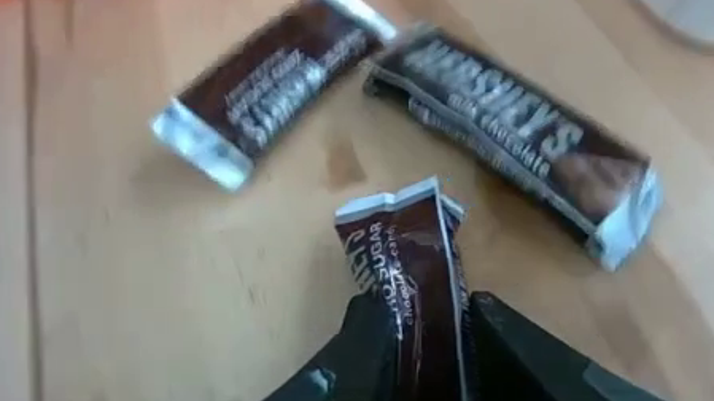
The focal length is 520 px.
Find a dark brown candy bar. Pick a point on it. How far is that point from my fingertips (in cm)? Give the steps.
Where the fingertips would meet: at (444, 322), depth ≈ 10.9 cm
Dark brown candy bar: at (531, 137), depth ≈ 12.6 cm
Ahead = object depth - fingertip depth = 12.6 - 10.9 = 1.7 cm
Right of the fingertips ≈ 2.3 cm
Down from the fingertips ≈ -4.2 cm
Distance = √(ahead² + right² + down²) = √(1.7² + 2.3² + (-4.2)²) = 5.1 cm
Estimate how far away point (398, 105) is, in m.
0.15
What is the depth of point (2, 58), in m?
0.17
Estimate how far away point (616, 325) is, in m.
0.12
